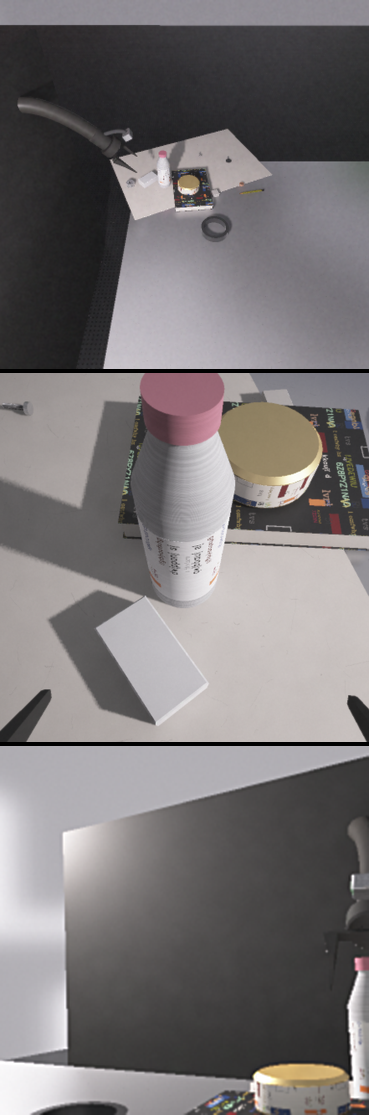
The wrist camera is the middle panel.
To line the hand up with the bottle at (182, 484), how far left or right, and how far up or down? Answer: Correction is 0.007 m left and 0.066 m up.
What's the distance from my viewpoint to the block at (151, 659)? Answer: 0.214 m.
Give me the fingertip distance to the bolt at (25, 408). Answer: Looks like 0.334 m.
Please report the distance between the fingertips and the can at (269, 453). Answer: It's 0.193 m.
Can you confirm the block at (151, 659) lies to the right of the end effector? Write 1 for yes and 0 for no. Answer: 0
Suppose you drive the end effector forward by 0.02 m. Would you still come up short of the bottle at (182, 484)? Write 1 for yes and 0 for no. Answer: 1
